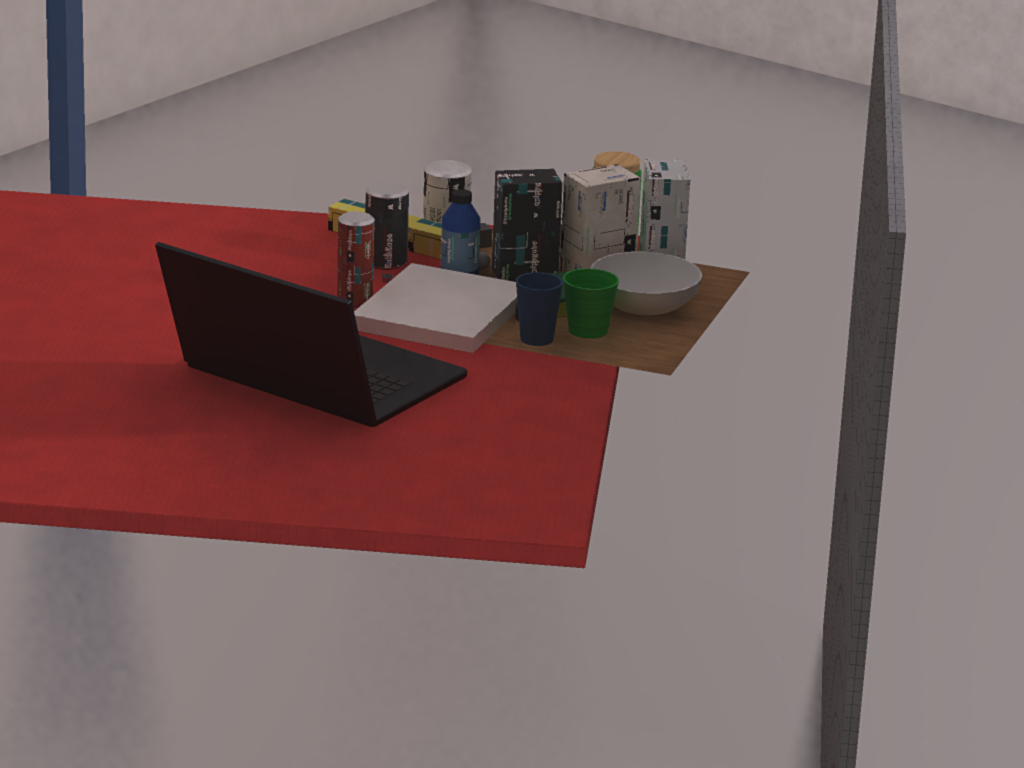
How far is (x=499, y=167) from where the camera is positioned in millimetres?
7133

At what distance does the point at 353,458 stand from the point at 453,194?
0.68 m

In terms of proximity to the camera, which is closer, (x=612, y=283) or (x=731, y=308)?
(x=612, y=283)

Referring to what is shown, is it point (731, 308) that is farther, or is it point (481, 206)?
point (481, 206)

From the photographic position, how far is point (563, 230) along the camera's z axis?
15.461 ft

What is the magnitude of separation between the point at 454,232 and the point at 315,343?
55.7 centimetres

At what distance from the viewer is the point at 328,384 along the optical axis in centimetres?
420.2

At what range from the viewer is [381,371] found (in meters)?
4.35

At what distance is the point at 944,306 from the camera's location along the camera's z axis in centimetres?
646.3

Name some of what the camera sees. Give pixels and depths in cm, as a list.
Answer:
- box [526,222]: 466.2 cm

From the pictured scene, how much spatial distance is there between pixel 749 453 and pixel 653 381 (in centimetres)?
35.6

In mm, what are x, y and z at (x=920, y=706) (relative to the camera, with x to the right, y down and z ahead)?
(648, 511, 4927)

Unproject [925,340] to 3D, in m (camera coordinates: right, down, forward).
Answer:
(0.837, -0.088, 6.292)

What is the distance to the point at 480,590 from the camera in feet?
17.16

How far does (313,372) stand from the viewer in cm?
420.5

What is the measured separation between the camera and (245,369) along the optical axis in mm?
4291

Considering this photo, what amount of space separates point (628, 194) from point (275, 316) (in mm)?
727

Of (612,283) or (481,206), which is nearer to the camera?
(612,283)
